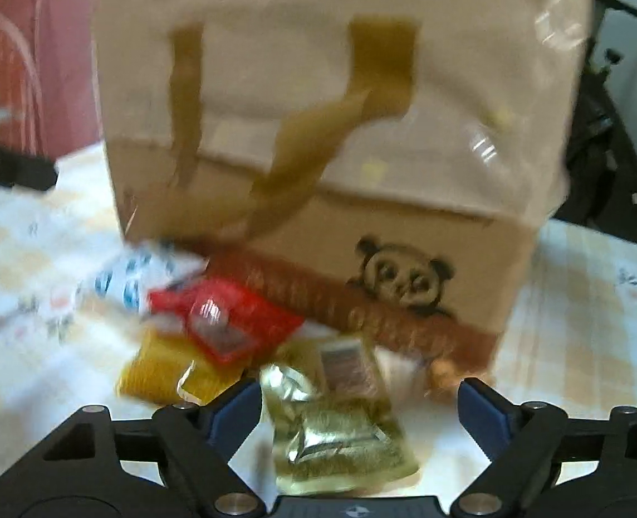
How far away from the viewer does the point at <623, 18> sit? Round it. Answer: approximately 92 centimeters
Of the two, the point at <206, 475> and the point at <399, 230>, which is closest to the camera? Answer: the point at <206, 475>
Kindly provide the distance between the point at <109, 367> and the box at <339, 138>. Round it. Answer: approximately 17 centimeters
Quick one: depth of the box at <339, 138>? Round it. Answer: approximately 17 centimeters
For this image, is the point at <221, 198> less than 50 centimeters away from the camera? Answer: yes
Report the depth difference of the point at <109, 367> with respect to the point at <483, 197>. Round it. Answer: approximately 6 centimeters
What's the depth of the point at <79, 365> in this frame? Round it. Answer: approximately 20 centimeters
